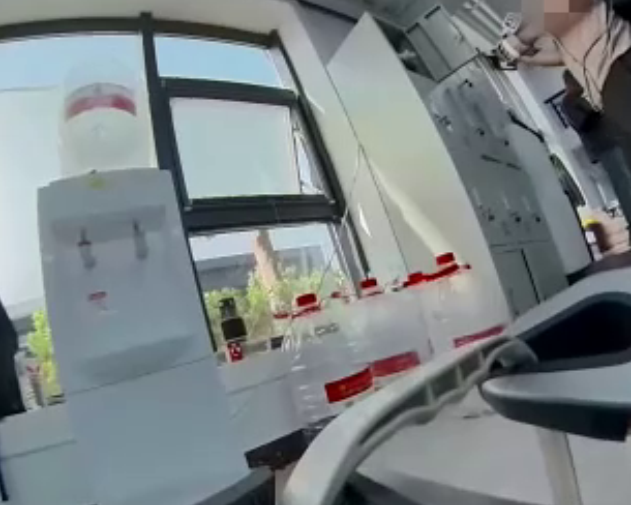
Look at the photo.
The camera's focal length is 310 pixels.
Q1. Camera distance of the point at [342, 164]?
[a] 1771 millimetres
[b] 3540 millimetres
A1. a

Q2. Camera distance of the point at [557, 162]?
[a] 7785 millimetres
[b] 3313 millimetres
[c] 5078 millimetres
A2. b

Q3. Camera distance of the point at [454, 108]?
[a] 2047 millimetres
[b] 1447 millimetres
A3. b

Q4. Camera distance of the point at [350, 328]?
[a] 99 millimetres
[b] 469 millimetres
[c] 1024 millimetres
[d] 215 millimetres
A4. c

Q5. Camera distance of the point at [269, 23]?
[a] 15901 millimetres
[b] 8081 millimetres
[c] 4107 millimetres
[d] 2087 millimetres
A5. d

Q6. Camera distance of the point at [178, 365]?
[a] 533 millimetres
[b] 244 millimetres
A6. a

